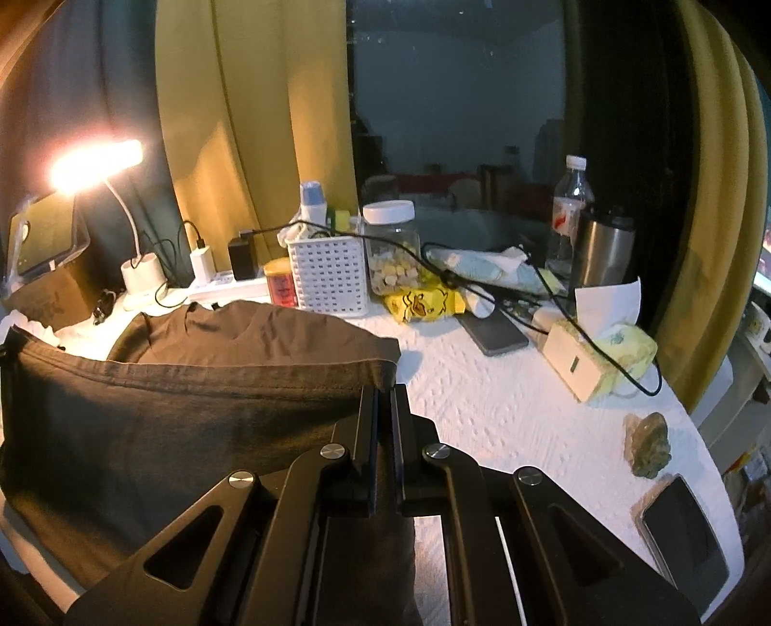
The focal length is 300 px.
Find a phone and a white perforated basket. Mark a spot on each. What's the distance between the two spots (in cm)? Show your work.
Phone: pixel (496, 335), depth ≈ 32.9 cm
White perforated basket: pixel (327, 268), depth ≈ 35.0 cm
Offset across the image ≈ 21.4 cm
Depth offset = 35.0 - 32.9 = 2.1 cm
Distance = √(offset across the image² + depth offset²) = √(21.4² + 2.1²) = 21.5 cm
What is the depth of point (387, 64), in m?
0.426
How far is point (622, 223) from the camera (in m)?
0.255
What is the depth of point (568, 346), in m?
0.258
